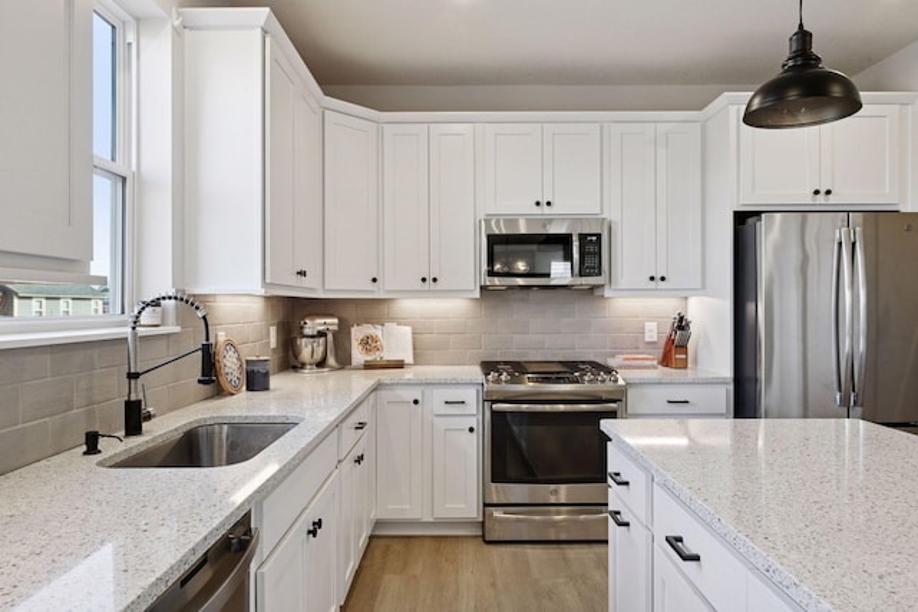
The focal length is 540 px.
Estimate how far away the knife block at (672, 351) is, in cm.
337.5
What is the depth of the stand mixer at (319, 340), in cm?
325.4
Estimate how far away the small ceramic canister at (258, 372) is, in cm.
247.9
